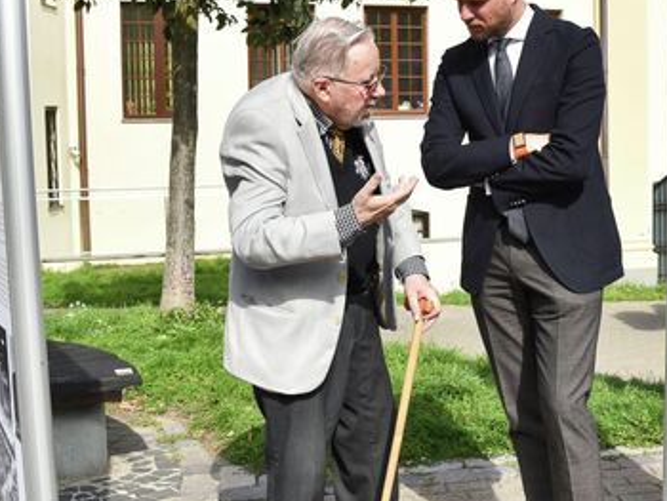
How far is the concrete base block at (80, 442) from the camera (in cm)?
557.8
